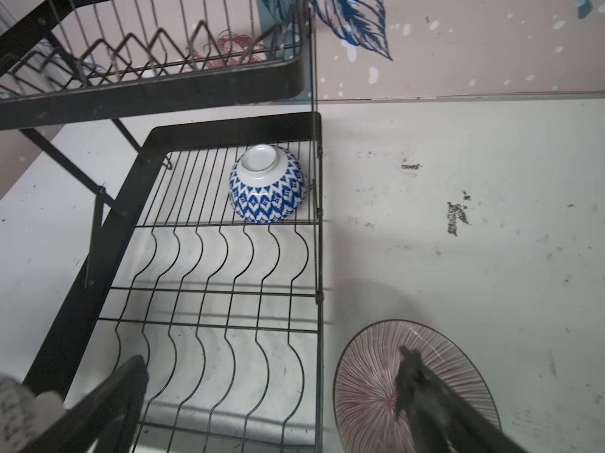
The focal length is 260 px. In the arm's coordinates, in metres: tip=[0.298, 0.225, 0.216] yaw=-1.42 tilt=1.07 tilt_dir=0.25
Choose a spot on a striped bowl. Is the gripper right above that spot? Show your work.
Striped bowl: pixel (371, 373)
Where the gripper would land: (305, 390)
Error right in the picture ≈ 0.061 m
Error up in the picture ≈ 0.011 m
Picture right, in the arm's axes = (cos(yaw), sin(yaw)) = (cos(-1.42), sin(-1.42)) = (0.150, -0.989)
Picture up, in the arm's axes = (-sin(yaw), cos(yaw)) = (0.989, 0.150)
Move = error right · picture right + error up · picture up = 0.061 · (0.150, -0.989) + 0.011 · (0.989, 0.150) = (0.020, -0.059) m
New position = tip + move = (0.298, 0.225) + (0.020, -0.059) = (0.318, 0.166) m
Length of the move = √(0.020² + (-0.059)²) = 0.062 m
Lined up (within 0.02 m)? 0.062 ≥ 0.02, so no
